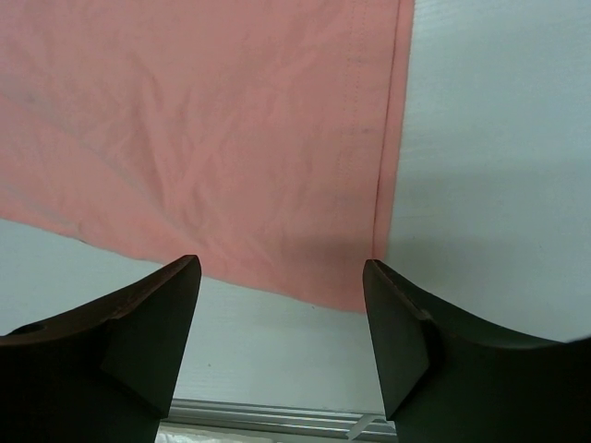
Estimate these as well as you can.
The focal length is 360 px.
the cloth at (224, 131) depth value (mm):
237
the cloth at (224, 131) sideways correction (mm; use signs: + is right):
-41
